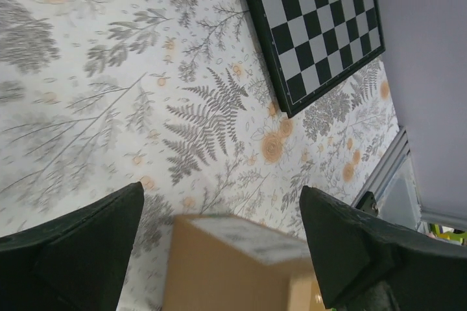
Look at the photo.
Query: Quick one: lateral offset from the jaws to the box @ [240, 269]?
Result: 1.4 cm to the right.
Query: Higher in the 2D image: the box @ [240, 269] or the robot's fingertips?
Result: The robot's fingertips.
